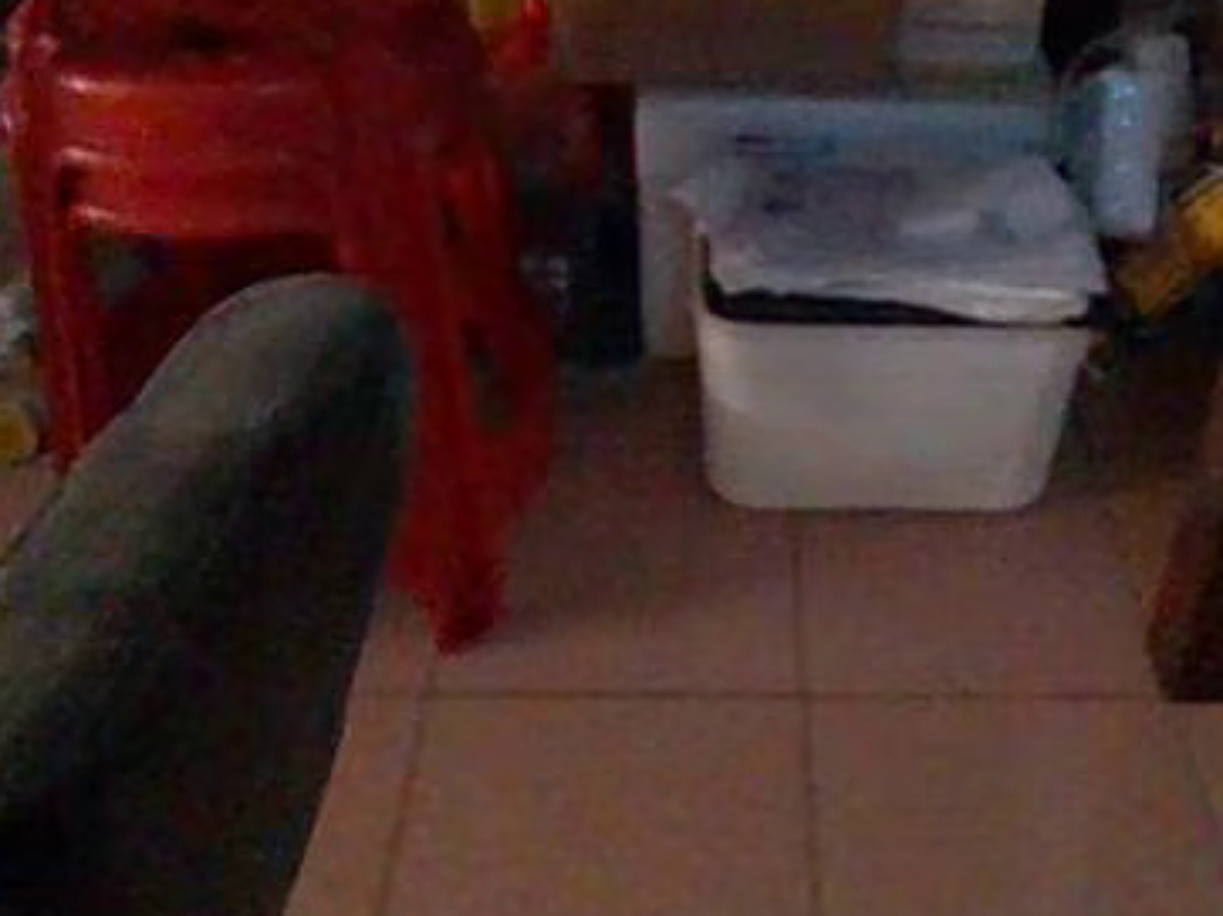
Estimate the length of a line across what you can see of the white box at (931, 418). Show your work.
True span: about 29.5 cm
Edges: (703, 401), (1060, 429)
Span in pixels = sqrt((1060 - 703)^2 + (429 - 401)^2) = 358 px
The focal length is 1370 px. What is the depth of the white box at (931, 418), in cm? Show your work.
Distance from the camera = focal length * true span / span in pixels = 1370 * 29.5 / 358 = 112.9 cm
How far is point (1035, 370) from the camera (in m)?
1.084
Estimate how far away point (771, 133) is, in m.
1.191
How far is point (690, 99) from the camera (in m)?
1.183
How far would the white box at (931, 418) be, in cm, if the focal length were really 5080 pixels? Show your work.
Distance from the camera = focal length * true span / span in pixels = 5080 * 29.5 / 358 = 418.6 cm
